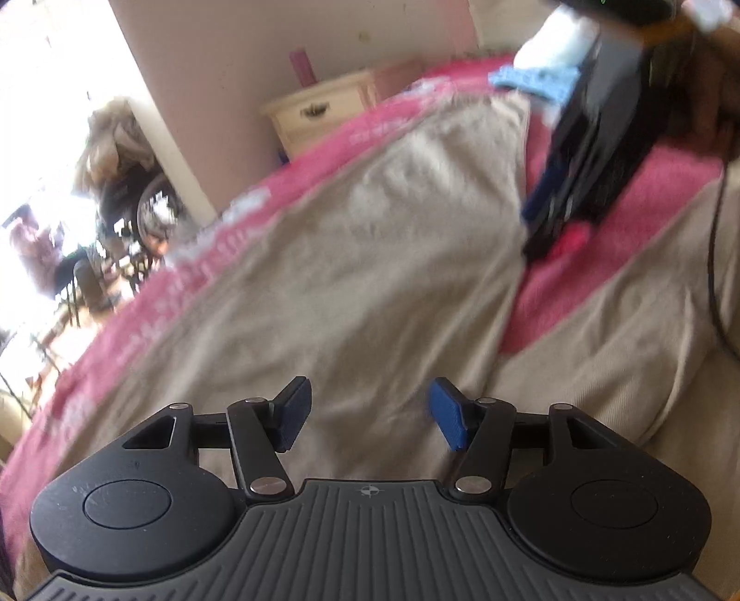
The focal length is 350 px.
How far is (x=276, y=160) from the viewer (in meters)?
1.434

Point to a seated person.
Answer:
[27, 244]

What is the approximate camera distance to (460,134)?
1.317 ft

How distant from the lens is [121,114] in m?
1.084

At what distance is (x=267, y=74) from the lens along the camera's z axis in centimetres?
125.0

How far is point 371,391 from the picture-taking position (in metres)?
0.157

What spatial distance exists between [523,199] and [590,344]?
156 mm

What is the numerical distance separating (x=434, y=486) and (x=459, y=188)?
27.5 centimetres

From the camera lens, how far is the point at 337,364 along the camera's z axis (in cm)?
17.7

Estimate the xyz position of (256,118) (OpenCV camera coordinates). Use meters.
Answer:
(-0.504, -0.803, 1.300)

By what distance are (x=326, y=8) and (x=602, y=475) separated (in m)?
1.699

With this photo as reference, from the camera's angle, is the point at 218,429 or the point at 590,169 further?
the point at 590,169

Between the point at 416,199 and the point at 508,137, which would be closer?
the point at 416,199

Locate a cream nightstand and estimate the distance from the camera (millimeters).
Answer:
(323, 110), 1087 millimeters

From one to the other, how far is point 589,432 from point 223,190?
1.509 meters

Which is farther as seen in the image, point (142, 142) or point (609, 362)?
point (142, 142)

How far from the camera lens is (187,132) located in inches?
43.87

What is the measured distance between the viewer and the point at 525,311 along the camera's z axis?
173 mm

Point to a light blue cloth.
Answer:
[536, 80]

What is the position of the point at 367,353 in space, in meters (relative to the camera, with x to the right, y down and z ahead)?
(-0.003, 0.026, 0.177)
